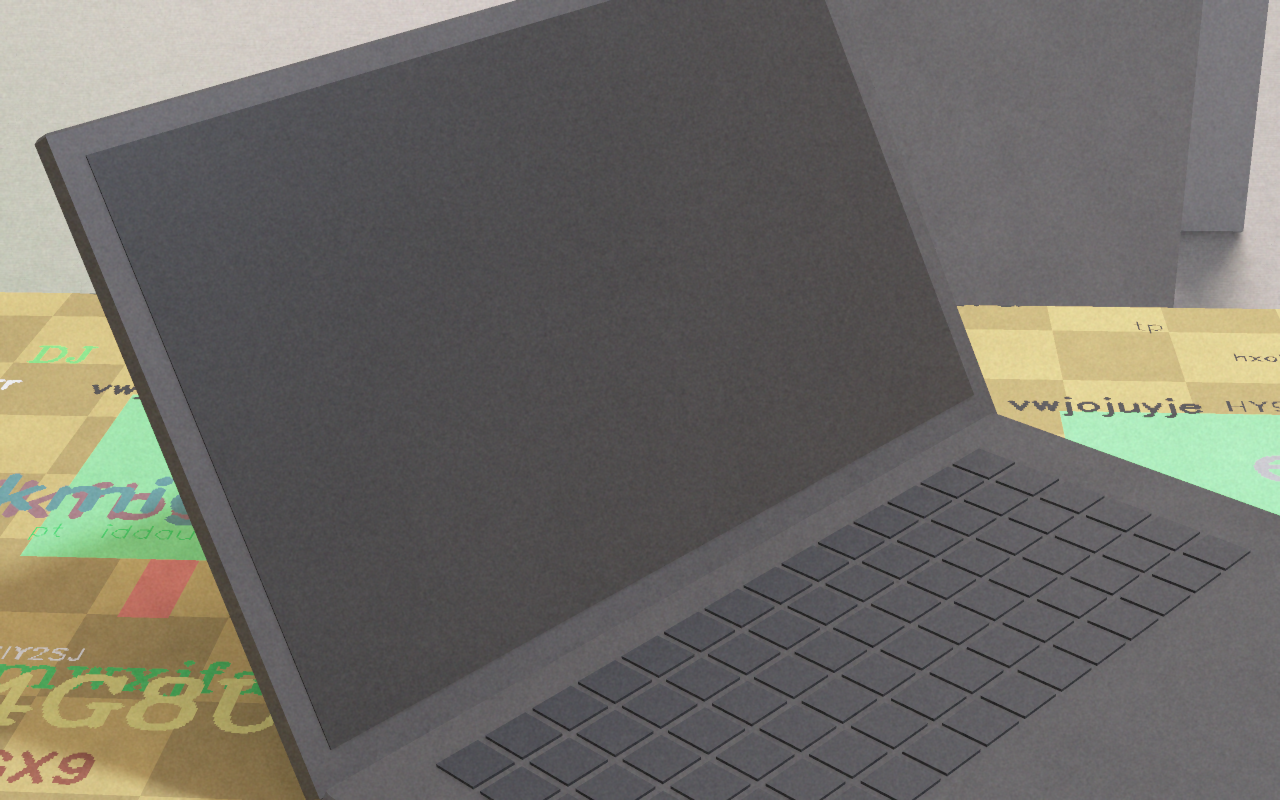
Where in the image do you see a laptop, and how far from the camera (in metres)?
[642, 436], 0.685 metres

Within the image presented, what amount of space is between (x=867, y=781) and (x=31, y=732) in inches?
10.13

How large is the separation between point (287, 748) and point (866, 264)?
29.3 centimetres

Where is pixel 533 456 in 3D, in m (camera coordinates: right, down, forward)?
(-0.034, 0.018, 0.656)

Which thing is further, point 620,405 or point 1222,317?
point 1222,317

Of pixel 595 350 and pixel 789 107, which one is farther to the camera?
pixel 789 107

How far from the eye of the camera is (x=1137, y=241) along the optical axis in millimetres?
2092

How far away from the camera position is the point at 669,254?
2.318 feet

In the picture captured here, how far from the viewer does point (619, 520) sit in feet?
2.21

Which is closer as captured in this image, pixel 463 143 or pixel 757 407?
pixel 463 143

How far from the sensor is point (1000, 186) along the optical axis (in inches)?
81.85

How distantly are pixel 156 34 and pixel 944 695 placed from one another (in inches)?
160.83

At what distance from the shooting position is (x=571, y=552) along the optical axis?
65.9 cm

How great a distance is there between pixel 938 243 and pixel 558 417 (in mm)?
1492

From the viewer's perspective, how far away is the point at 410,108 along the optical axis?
0.65 m

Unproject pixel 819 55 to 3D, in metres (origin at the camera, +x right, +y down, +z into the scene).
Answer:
(0.066, -0.127, 0.769)

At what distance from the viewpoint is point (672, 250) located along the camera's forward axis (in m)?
0.71

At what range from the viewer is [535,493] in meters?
0.65
